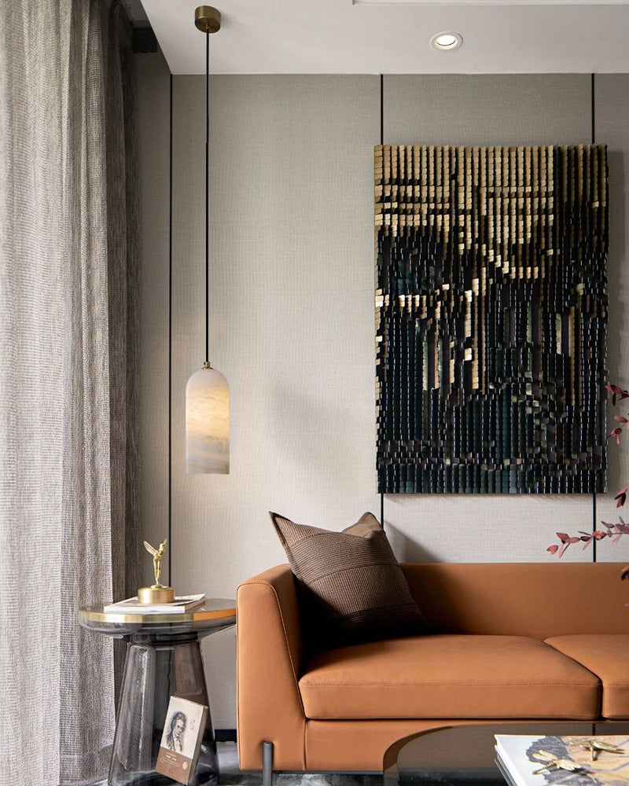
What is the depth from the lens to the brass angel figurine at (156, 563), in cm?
246.3
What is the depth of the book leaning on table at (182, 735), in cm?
236.3
